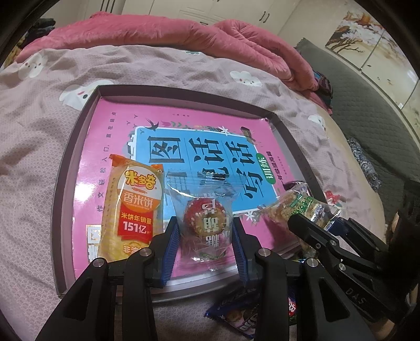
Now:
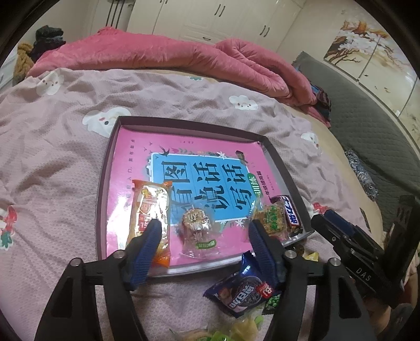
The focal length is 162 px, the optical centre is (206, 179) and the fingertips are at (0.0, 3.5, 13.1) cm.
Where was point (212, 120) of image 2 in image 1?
[212, 92]
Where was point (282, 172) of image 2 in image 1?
[295, 155]
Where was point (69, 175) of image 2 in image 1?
[35, 159]
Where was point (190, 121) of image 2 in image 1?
[187, 90]
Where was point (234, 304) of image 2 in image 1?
[246, 326]
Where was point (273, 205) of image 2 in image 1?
[295, 192]
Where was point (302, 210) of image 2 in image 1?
[321, 199]
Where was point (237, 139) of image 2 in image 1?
[242, 114]
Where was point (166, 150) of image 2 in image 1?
[155, 124]
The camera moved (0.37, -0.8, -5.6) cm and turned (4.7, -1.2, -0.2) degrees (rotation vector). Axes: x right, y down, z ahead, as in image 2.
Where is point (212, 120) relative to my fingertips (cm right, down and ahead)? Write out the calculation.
In image 1: (212, 92)
Lens distortion: too large to triangulate
Depth ≈ 32.6 cm
Right of the camera ≈ 1.3 cm
Down from the camera ≈ -12.5 cm
From the fingertips = (right, down, depth) - fingertips = (1.3, -12.5, 32.6) - (0.0, 3.5, 13.1) = (1.3, -16.0, 19.5) cm
Between the fingers? no
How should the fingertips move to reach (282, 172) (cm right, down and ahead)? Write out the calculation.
In image 1: (295, 155)
Lens distortion: too large to triangulate
Depth ≈ 29.7 cm
Right of the camera ≈ 15.0 cm
Down from the camera ≈ -1.3 cm
From the fingertips = (right, down, depth) - fingertips = (15.0, -1.3, 29.7) - (0.0, 3.5, 13.1) = (15.0, -4.8, 16.6) cm
Between the fingers? no
